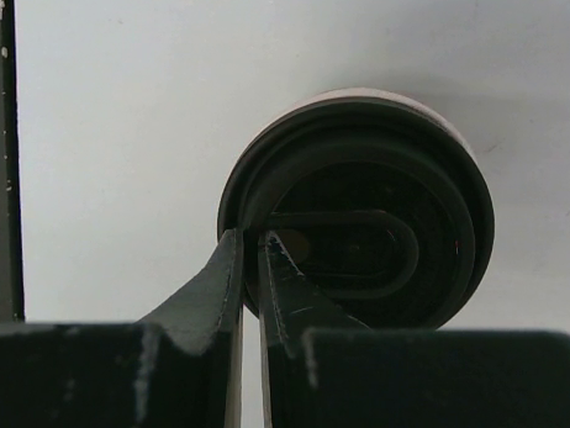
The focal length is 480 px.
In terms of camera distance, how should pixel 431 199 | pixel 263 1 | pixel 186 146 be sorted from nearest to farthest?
1. pixel 431 199
2. pixel 263 1
3. pixel 186 146

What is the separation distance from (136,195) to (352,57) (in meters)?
0.138

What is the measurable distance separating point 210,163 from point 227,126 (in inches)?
0.90

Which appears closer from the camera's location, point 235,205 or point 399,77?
point 235,205

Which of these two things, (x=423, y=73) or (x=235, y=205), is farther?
(x=423, y=73)

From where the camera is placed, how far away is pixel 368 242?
0.159 meters

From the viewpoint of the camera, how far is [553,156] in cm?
24.7

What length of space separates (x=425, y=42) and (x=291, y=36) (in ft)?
0.209

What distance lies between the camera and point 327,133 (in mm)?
150

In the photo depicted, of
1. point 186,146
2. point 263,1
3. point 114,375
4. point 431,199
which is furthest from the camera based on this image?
point 186,146

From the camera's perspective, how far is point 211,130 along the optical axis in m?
0.251

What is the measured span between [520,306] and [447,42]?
152 mm

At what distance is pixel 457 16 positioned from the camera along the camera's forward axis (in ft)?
0.736

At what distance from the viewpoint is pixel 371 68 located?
0.771 ft

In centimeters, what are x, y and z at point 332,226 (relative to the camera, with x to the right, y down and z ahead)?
(1.5, 0.4, 15.7)

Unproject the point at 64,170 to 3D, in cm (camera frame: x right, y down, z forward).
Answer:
(-12.5, -2.4, 26.4)

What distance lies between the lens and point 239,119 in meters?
0.248

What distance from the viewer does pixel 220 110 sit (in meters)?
0.247

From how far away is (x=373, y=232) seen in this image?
15.8 centimetres

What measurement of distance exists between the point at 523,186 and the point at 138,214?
8.15 inches

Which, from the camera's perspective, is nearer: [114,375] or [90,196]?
[114,375]

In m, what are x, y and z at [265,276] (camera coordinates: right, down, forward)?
(-0.004, 0.013, 0.105)

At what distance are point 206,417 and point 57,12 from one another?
24.2 centimetres
